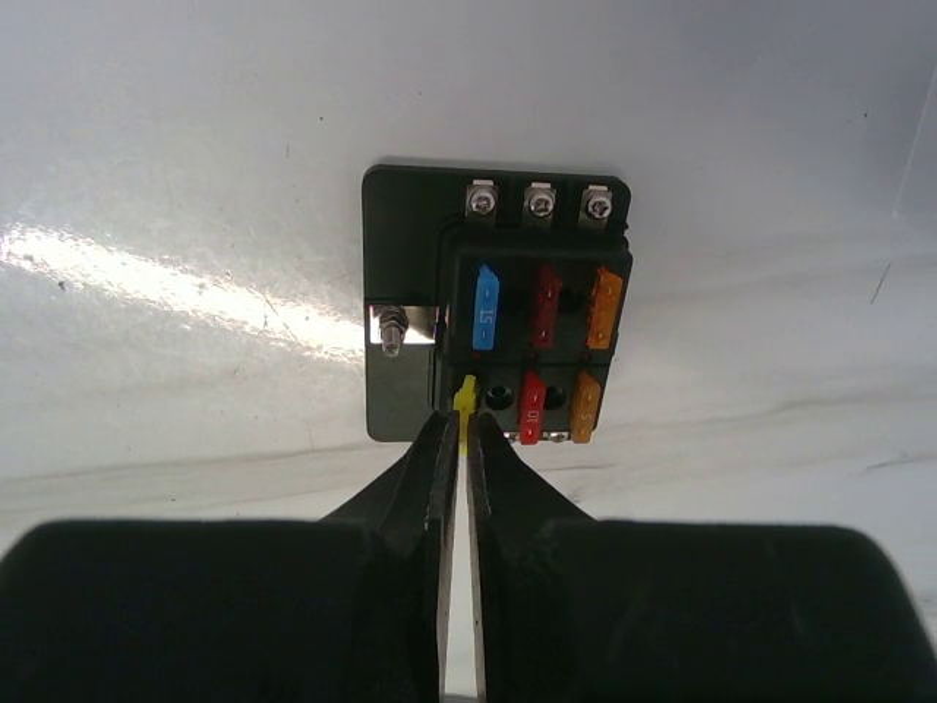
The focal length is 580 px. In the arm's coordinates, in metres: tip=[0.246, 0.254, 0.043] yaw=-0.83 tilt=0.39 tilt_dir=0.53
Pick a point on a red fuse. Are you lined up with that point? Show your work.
Red fuse: pixel (535, 388)
Spot straight below the gripper: (448, 395)
Error right in the picture ≈ 0.022 m
Error up in the picture ≈ 0.009 m
Picture right, in the arm's axes = (cos(yaw), sin(yaw)) = (cos(-0.83), sin(-0.83)) = (0.675, -0.738)
Picture up, in the arm's axes = (-sin(yaw), cos(yaw)) = (0.738, 0.675)
Move = error right × picture right + error up × picture up = 0.022 × (0.675, -0.738) + 0.009 × (0.738, 0.675) = (0.021, -0.010) m
Goal = tip + move = (0.246, 0.254) + (0.021, -0.010) = (0.267, 0.244) m
Distance to move = √(0.021² + (-0.010)²) = 0.023 m
Lined up (within 0.02 m)? 0.023 ≥ 0.02, so no
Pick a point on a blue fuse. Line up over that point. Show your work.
Blue fuse: pixel (486, 289)
Spot straight below the gripper: (448, 395)
Error right in the picture ≈ 0.008 m
Error up in the picture ≈ 0.036 m
Picture right, in the arm's axes = (cos(yaw), sin(yaw)) = (cos(-0.83), sin(-0.83)) = (0.675, -0.738)
Picture up, in the arm's axes = (-sin(yaw), cos(yaw)) = (0.738, 0.675)
Move = error right × picture right + error up × picture up = 0.008 × (0.675, -0.738) + 0.036 × (0.738, 0.675) = (0.032, 0.018) m
Goal = tip + move = (0.246, 0.254) + (0.032, 0.018) = (0.278, 0.272) m
Distance to move = √(0.032² + 0.018²) = 0.037 m
Lined up already (within 0.02 m)? 0.037 ≥ 0.02, so no
